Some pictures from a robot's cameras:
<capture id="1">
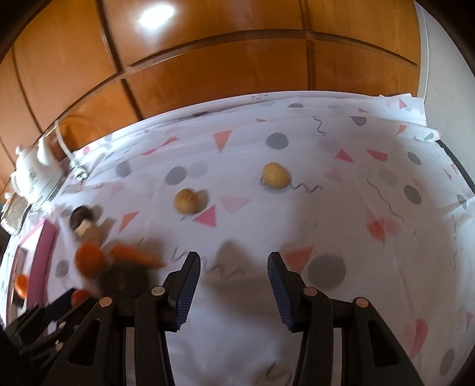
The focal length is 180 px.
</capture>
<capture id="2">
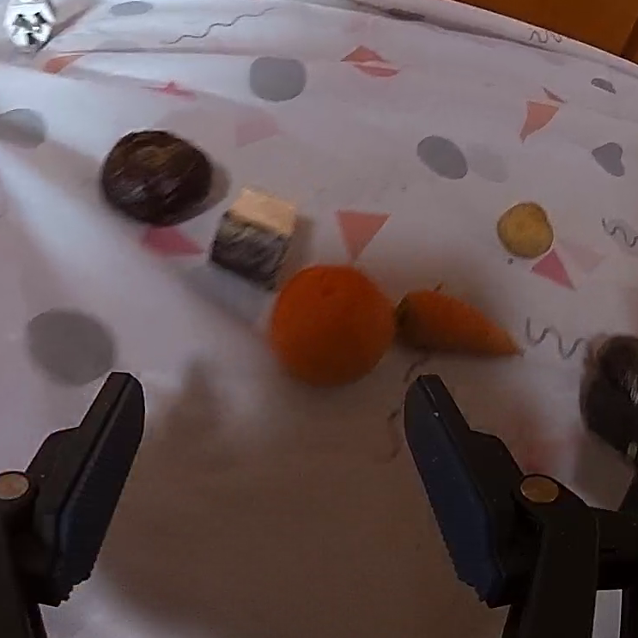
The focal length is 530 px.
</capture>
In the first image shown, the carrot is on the left.
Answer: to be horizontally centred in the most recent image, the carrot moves left.
